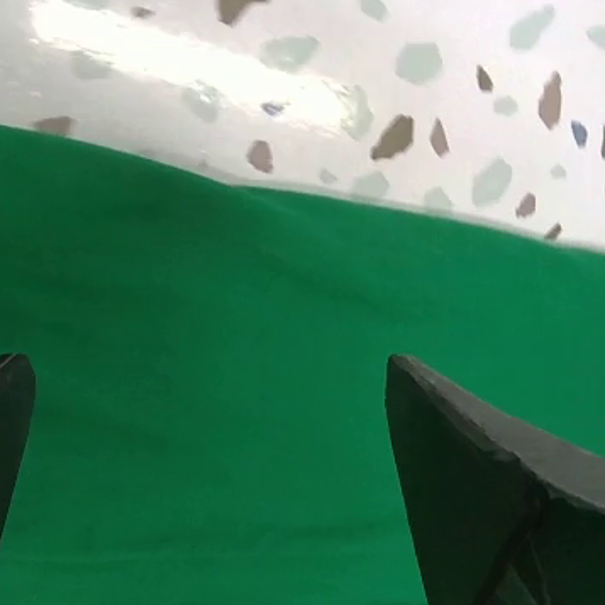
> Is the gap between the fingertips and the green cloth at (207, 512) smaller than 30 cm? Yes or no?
Yes.
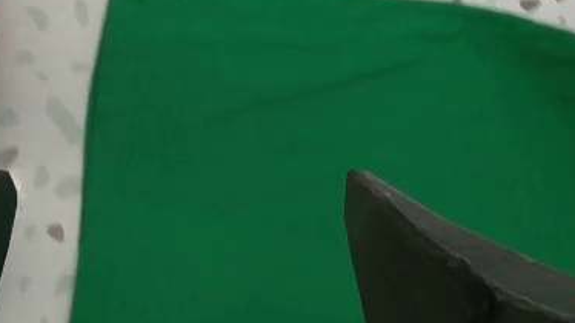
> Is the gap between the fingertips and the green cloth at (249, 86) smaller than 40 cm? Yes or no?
Yes.
